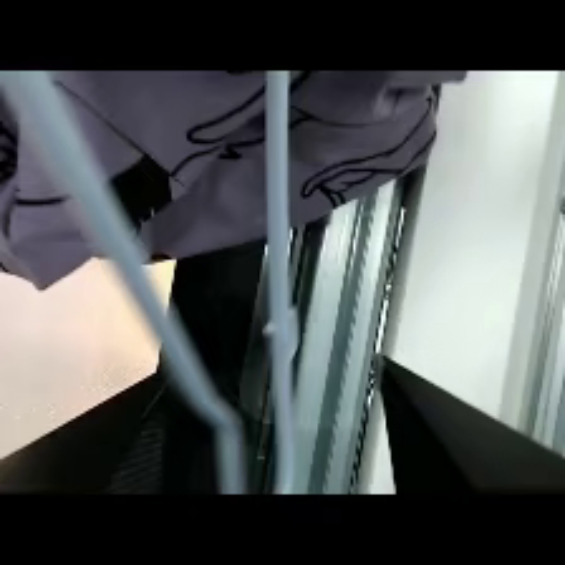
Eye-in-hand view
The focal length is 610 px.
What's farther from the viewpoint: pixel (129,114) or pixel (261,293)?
pixel (261,293)

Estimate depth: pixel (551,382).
30.0 cm

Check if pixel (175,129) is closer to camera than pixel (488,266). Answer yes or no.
yes

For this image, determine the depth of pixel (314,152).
23.4 cm

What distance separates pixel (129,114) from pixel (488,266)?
18.9 cm

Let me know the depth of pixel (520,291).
30.2 cm

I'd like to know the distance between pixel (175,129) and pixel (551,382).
22.0 cm

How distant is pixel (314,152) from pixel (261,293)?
7.9 cm

